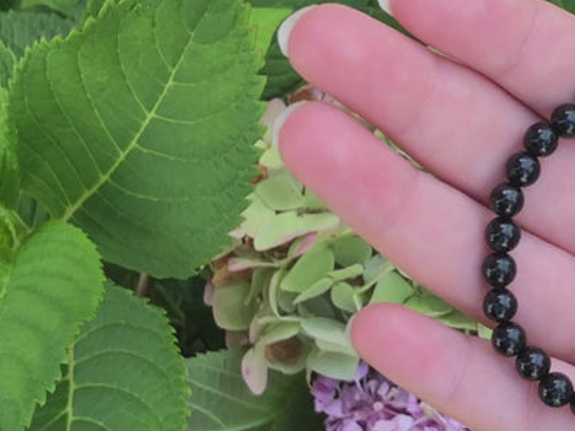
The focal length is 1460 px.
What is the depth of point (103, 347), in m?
0.31
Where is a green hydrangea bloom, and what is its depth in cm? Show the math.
Location: (301, 277)
Endpoints: (263, 115), (352, 375)
Size in the image = √((352 - 263)² + (375 - 115)²) = 275 px
Real size ≈ 6.7 cm
Depth = focal length · real size / size in the image = 1460 · 6.7 / 275 = 35.6 cm
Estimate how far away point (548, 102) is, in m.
0.36
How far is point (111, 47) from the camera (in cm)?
28.4
